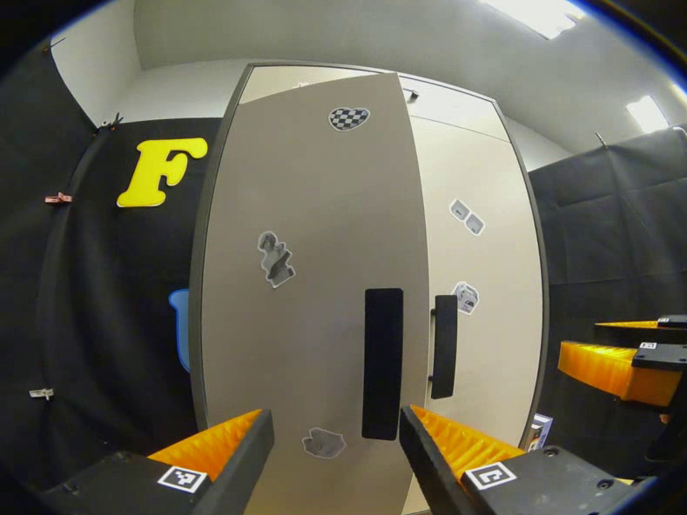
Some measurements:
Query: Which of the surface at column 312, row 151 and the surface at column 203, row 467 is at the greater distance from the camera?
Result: the surface at column 312, row 151
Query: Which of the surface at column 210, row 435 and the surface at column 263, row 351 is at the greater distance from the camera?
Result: the surface at column 263, row 351
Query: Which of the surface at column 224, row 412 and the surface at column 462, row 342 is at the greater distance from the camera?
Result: the surface at column 462, row 342
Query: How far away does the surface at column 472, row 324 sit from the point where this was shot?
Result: 35 cm
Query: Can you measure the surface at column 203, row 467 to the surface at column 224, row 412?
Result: 23 cm
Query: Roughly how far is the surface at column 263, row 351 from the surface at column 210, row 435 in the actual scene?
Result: 15 cm
